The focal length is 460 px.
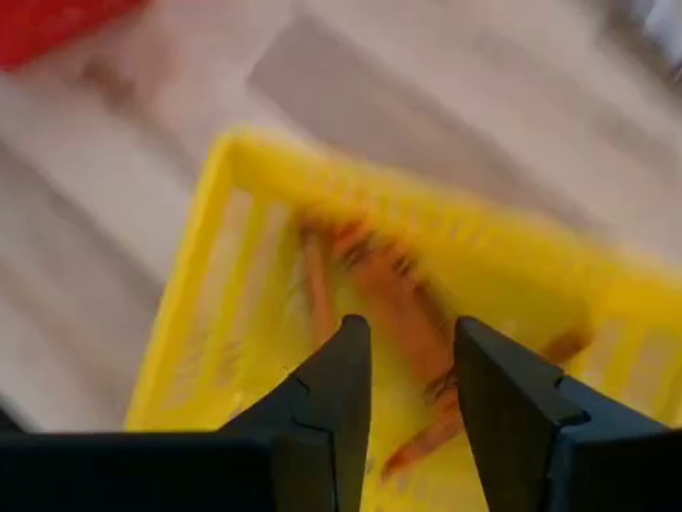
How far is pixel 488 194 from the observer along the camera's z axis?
18.0 cm

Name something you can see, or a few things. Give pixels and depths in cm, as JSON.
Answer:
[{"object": "yellow basket", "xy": [438, 270], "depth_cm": 18.3}]

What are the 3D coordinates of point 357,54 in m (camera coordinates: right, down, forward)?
(0.007, -0.083, 0.189)

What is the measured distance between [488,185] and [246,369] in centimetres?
12.5

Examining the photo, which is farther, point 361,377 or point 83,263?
point 83,263

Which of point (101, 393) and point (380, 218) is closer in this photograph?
point (380, 218)

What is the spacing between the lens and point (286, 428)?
2.28 inches

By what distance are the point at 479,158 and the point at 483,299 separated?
0.06 m

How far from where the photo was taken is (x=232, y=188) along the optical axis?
0.15m

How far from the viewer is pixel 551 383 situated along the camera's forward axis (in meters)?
0.07

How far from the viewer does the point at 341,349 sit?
8.4 centimetres

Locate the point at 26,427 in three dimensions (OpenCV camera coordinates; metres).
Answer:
(-0.147, 0.080, 0.225)

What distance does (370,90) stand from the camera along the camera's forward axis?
189 millimetres

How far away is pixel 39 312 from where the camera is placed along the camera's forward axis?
22.2 cm

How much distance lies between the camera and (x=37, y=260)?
221 mm

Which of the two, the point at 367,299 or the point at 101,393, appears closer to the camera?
the point at 367,299

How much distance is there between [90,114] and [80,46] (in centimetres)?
3.1

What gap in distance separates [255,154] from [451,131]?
0.08 m
